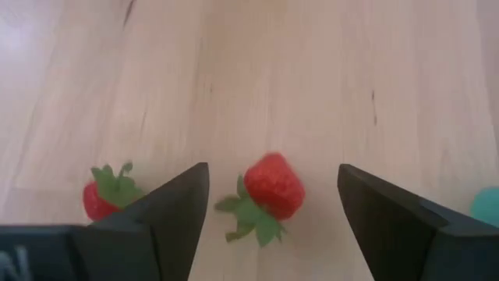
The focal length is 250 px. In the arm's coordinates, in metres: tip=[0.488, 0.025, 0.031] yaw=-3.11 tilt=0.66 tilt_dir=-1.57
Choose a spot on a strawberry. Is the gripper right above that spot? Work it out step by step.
Strawberry: at (111, 191)
Spot straight below the gripper: (270, 187)
Error right in the picture ≈ -0.076 m
Error up in the picture ≈ -0.003 m
Picture right, in the arm's axes = (cos(yaw), sin(yaw)) = (cos(-3.11), sin(-3.11)) = (-1.000, -0.032)
Picture up, in the arm's axes = (-sin(yaw), cos(yaw)) = (0.032, -1.000)
Move = error right * picture right + error up * picture up = -0.076 * (-1.000, -0.032) + (-0.003) * (0.032, -1.000) = (0.076, 0.005) m
Target = tip + move = (0.488, 0.025) + (0.076, 0.005) = (0.564, 0.030) m
Length of the move = sqrt(0.076^2 + 0.005^2) = 0.076 m
Lined up (within 0.02 m)? 0.076 >= 0.02, so no
